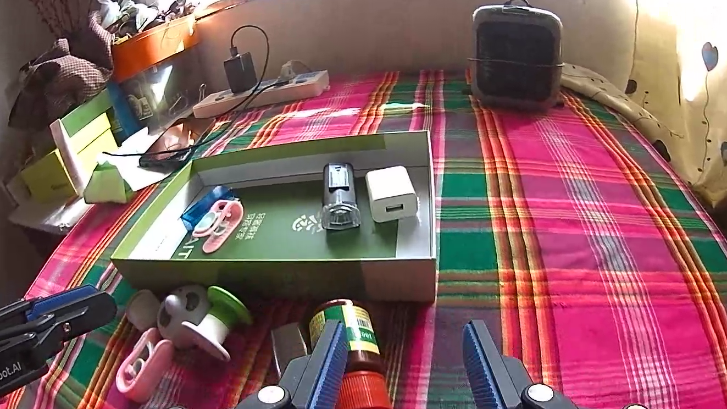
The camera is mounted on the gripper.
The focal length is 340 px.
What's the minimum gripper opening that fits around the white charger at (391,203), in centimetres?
about 3.2 centimetres

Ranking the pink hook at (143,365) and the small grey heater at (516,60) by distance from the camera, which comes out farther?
the small grey heater

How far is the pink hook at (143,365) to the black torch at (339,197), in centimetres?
about 17.2 centimetres

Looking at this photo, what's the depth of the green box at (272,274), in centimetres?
about 17.8 centimetres

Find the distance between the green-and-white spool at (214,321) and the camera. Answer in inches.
about 6.3 inches

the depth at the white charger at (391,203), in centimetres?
about 23.1 centimetres

